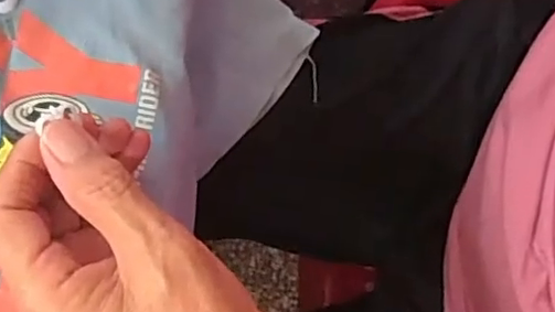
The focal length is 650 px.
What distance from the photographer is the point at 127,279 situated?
21.2 centimetres

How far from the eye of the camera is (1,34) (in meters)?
0.296

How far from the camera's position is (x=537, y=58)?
0.401 meters

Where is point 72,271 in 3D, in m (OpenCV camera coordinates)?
(-0.071, 0.040, 0.213)

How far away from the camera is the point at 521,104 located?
1.267ft

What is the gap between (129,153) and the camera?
0.260m

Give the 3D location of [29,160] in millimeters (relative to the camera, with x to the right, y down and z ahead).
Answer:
(-90, 1, 222)

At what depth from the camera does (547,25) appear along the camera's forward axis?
414 millimetres

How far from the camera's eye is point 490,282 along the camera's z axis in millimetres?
370

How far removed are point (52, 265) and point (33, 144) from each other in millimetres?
45

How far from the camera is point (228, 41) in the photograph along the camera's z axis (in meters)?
0.353

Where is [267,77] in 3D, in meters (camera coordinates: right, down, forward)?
(-0.008, -0.043, 0.365)

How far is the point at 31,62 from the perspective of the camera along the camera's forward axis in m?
0.294

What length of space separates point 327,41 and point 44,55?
0.167 metres
